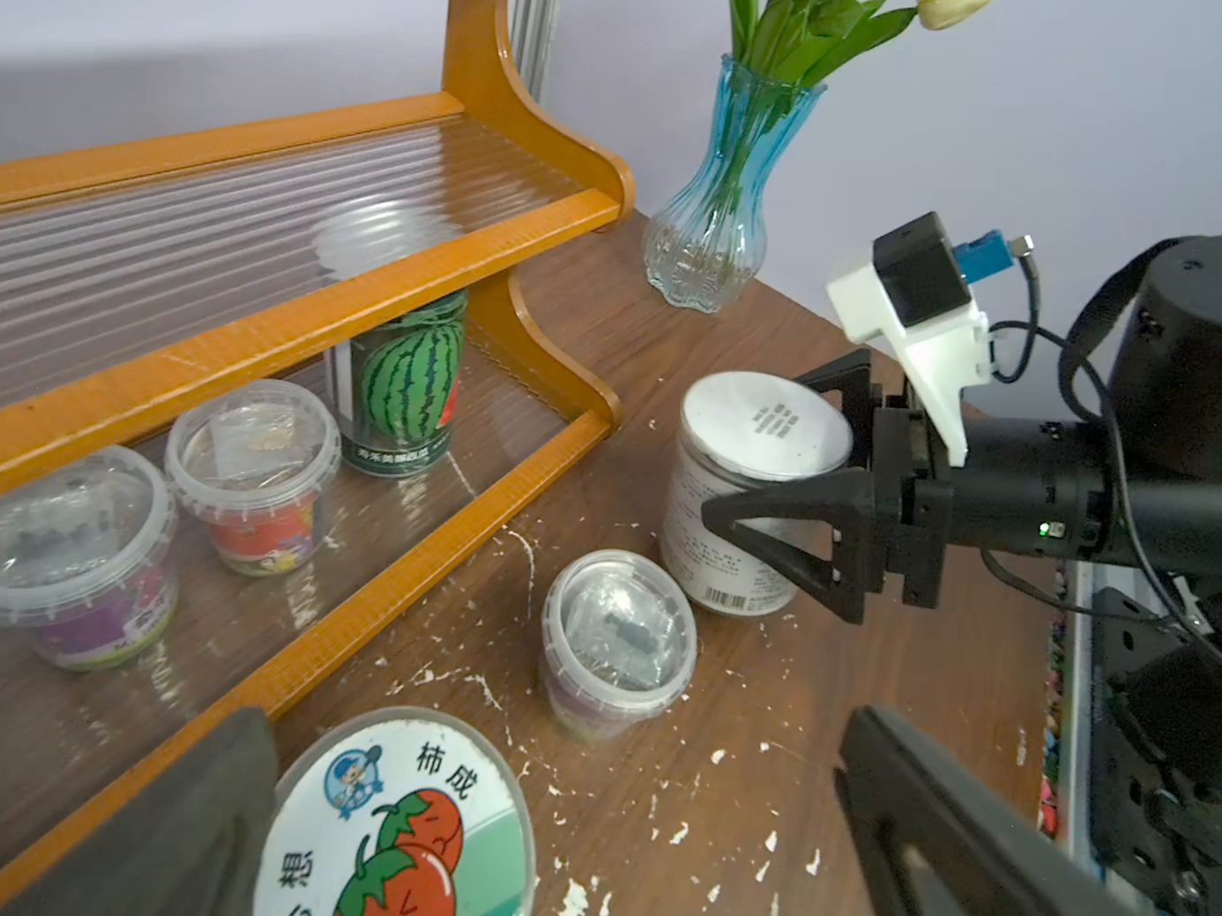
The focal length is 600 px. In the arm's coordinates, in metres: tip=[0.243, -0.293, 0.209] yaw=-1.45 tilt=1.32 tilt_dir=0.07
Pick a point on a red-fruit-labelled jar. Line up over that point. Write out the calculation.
Red-fruit-labelled jar: at (403, 832)
Spot straight below the gripper: (473, 905)
Error right in the picture: about -0.022 m
Error up in the picture: about 0.015 m
Picture right, in the arm's axes = (cos(yaw), sin(yaw)) = (cos(-1.45), sin(-1.45)) = (0.121, -0.993)
Picture up, in the arm's axes = (-sin(yaw), cos(yaw)) = (0.993, 0.121)
Move = error right * picture right + error up * picture up = -0.022 * (0.121, -0.993) + 0.015 * (0.993, 0.121) = (0.012, 0.024) m
New position = tip + move = (0.243, -0.293) + (0.012, 0.024) = (0.255, -0.269) m
Distance to move = sqrt(0.012^2 + 0.024^2) = 0.027 m
Lined up already (within 0.02 m)? 0.027 >= 0.02, so no
